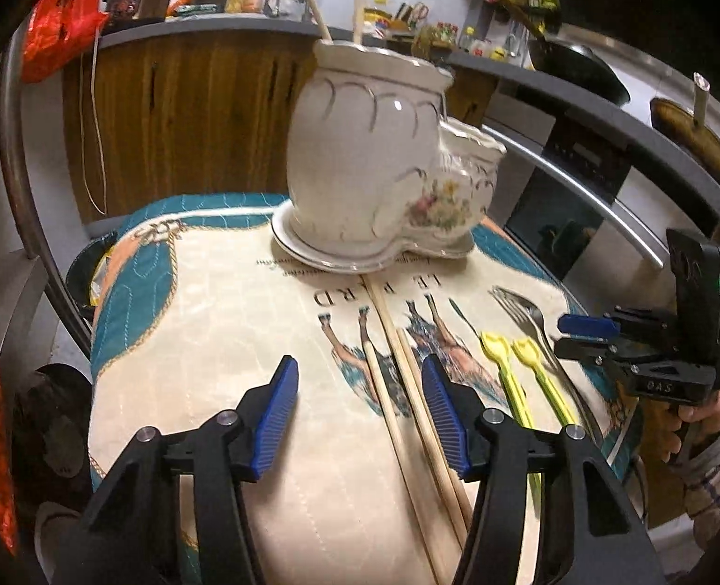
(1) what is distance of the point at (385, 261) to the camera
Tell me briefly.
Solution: 20.0 centimeters or so.
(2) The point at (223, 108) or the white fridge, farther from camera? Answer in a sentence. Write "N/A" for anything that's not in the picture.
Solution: N/A
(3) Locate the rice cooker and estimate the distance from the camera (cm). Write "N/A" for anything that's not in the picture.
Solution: N/A
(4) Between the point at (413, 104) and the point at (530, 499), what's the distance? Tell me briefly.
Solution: ~22.6 centimeters
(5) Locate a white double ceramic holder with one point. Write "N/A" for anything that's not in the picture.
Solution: (375, 172)
